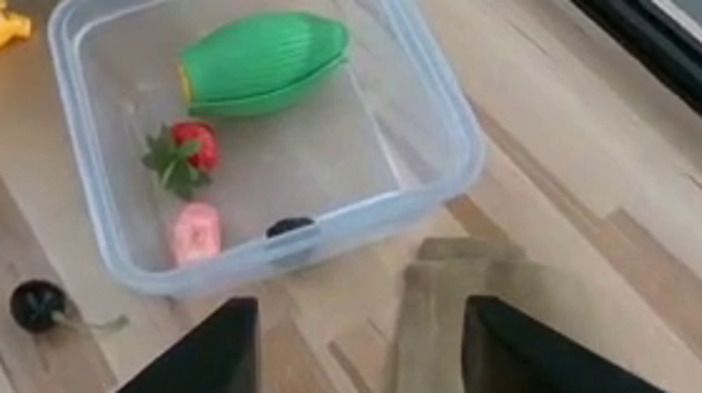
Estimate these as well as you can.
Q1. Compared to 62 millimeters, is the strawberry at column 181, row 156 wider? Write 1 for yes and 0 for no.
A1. 0

